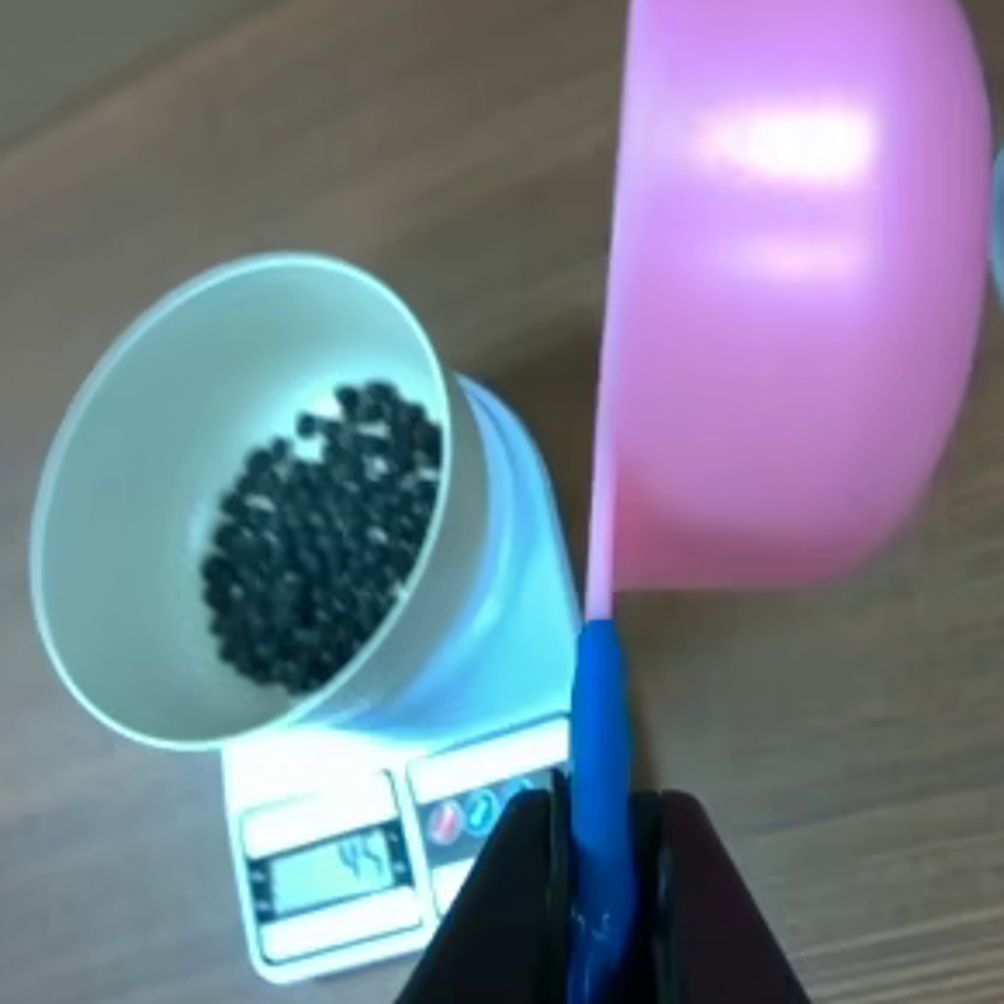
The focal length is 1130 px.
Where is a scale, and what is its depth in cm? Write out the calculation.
Position in the image: (361, 808)
Endpoints: (256, 967), (556, 505)
Apparent size = sqrt((556 - 256)^2 + (967 - 505)^2) = 551 px
Physical size ≈ 19.8 cm
Depth = focal length * physical size / apparent size = 1130 * 19.8 / 551 = 40.6 cm
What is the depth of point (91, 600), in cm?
39.5
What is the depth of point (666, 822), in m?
0.084
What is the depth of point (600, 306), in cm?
45.7
